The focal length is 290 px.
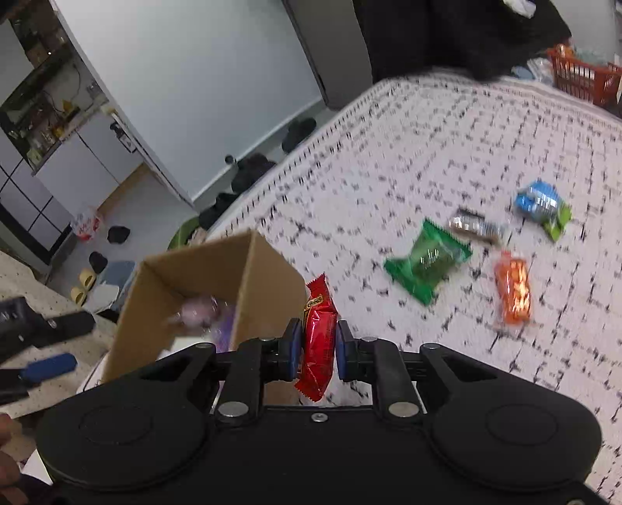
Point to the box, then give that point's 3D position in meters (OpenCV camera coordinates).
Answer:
[249, 268], at (-0.047, 0.008, 0.189)

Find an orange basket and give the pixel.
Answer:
[583, 78]

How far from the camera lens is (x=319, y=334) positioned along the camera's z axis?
131 mm

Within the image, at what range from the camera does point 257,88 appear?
1206 mm

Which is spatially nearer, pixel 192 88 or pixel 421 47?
pixel 421 47

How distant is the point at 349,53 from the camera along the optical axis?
1.092 meters

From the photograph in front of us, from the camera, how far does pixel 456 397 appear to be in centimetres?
5.6

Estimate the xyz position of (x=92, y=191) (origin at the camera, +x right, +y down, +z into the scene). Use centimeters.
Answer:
(-183.3, -51.9, 177.1)

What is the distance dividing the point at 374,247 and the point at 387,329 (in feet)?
0.279

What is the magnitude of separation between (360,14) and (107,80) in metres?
0.962

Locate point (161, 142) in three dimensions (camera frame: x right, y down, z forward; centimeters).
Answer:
(-67.3, -48.3, 103.2)

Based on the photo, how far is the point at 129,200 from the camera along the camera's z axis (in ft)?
5.911

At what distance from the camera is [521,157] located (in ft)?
0.872

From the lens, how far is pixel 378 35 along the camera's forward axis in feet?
1.360

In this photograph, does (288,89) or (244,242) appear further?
(288,89)

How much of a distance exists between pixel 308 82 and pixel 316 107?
0.157m

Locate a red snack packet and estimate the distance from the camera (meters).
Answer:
[319, 334], 0.131 meters

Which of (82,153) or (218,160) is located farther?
(82,153)

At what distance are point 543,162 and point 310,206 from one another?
0.294 meters

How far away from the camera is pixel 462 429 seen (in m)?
0.046
